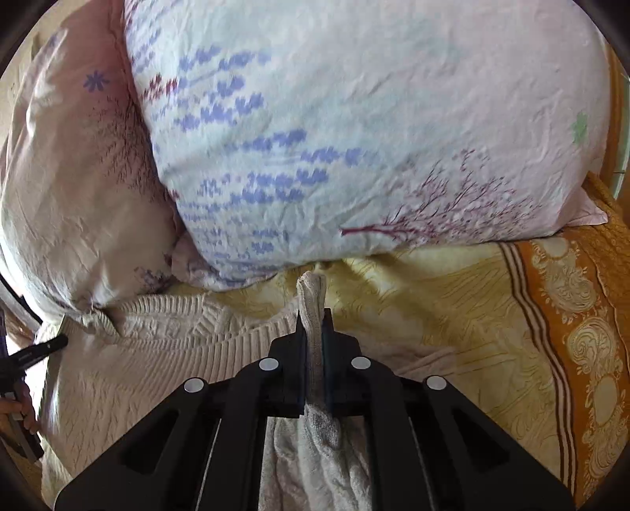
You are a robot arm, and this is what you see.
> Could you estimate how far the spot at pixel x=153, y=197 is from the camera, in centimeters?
18.2
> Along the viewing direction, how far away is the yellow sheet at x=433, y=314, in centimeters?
13.9
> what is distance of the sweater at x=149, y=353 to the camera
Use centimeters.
17.3
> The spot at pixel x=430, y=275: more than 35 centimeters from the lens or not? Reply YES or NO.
NO
